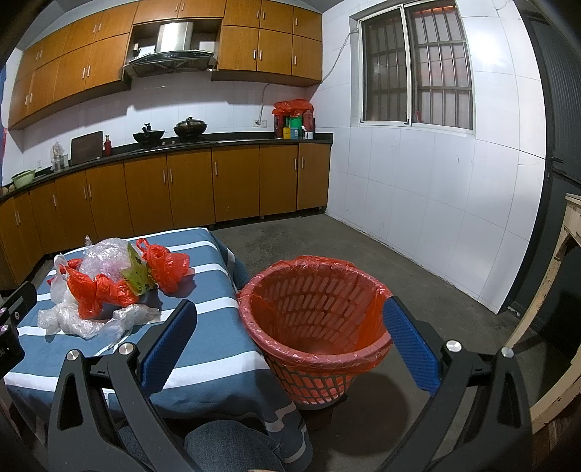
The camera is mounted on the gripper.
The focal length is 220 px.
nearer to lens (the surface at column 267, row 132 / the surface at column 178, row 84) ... The surface at column 178, row 84.
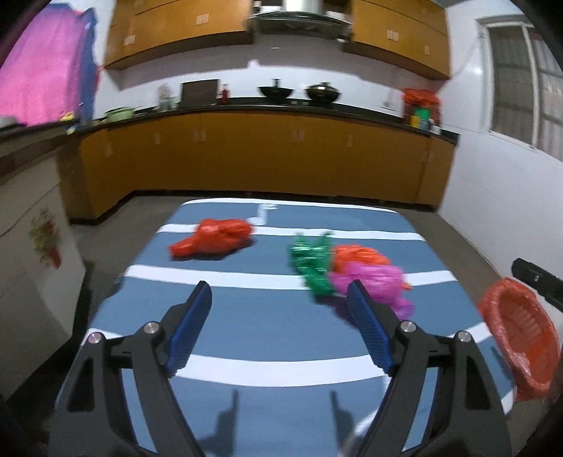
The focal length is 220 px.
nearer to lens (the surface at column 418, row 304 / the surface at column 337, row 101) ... The surface at column 418, row 304.
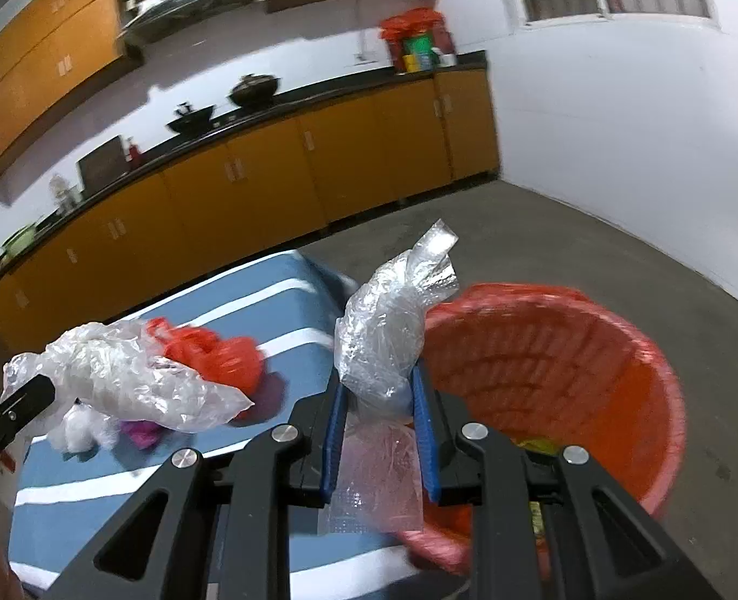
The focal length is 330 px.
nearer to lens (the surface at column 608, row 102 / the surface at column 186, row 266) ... The surface at column 608, row 102.
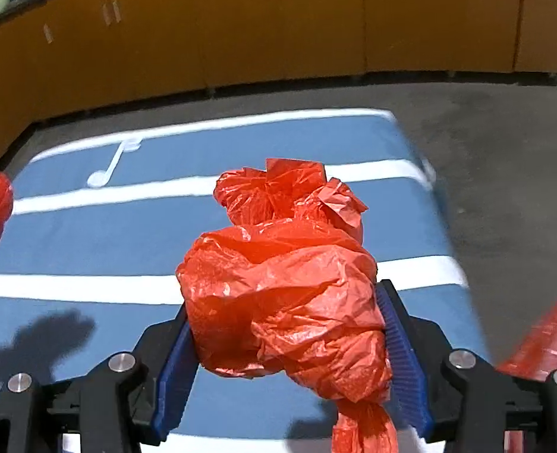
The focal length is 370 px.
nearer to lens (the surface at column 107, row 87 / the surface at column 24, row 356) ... The surface at column 24, row 356.
